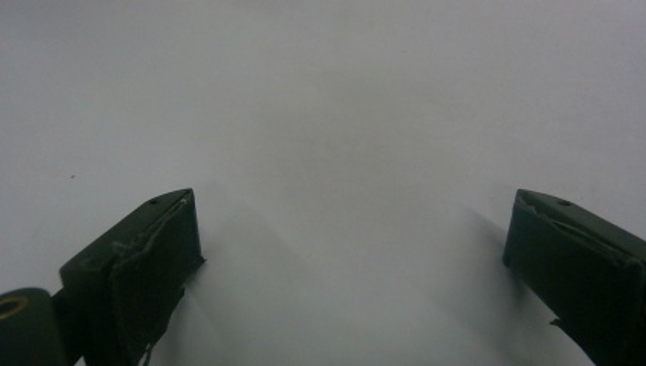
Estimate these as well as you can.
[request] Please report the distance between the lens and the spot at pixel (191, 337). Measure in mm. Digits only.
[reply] 91
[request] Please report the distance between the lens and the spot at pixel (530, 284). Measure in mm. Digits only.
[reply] 75
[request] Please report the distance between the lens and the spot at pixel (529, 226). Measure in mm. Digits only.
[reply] 75
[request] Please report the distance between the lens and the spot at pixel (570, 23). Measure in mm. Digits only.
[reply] 146
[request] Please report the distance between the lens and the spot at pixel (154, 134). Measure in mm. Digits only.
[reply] 121
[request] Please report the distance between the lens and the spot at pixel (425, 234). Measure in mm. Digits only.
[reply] 104
